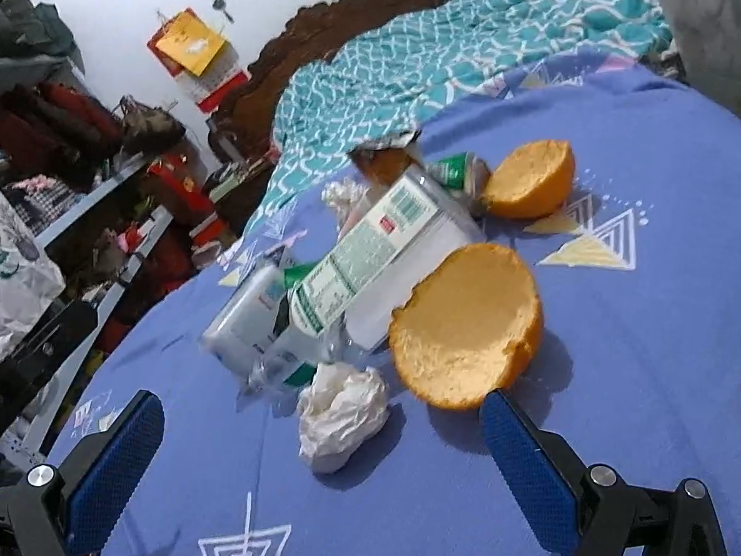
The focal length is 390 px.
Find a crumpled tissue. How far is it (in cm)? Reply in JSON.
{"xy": [344, 414], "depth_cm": 22.1}
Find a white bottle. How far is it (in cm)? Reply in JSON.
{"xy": [246, 314], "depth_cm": 34.5}
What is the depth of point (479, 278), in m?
0.209
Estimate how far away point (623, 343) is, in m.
0.170
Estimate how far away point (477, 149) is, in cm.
46.5
